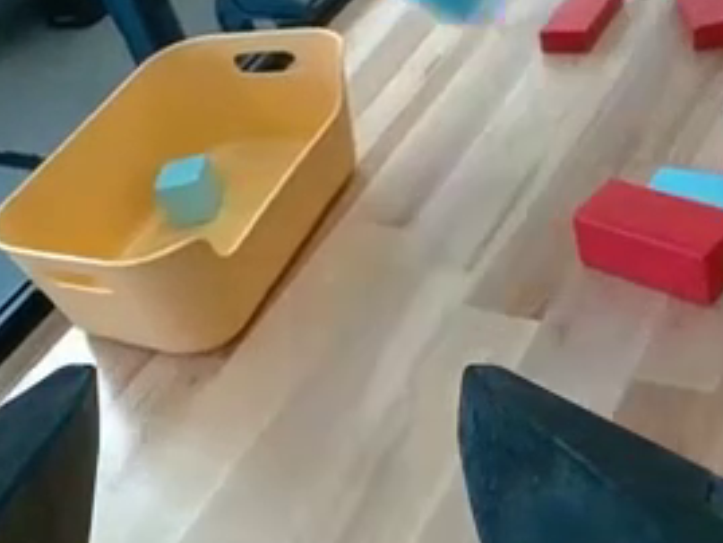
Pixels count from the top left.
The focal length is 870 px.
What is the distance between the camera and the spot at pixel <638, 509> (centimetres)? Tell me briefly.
Depth: 7.6 centimeters.
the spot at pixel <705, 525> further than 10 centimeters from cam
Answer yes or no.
No.
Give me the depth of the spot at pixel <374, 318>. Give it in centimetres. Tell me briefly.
Depth: 43.1 centimeters.
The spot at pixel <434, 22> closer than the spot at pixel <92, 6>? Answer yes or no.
Yes.
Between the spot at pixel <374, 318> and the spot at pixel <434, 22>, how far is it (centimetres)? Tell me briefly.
Somewhere around 29.7 centimeters.
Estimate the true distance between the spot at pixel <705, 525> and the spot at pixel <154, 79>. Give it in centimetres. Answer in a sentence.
It comes to 51.3 centimeters.
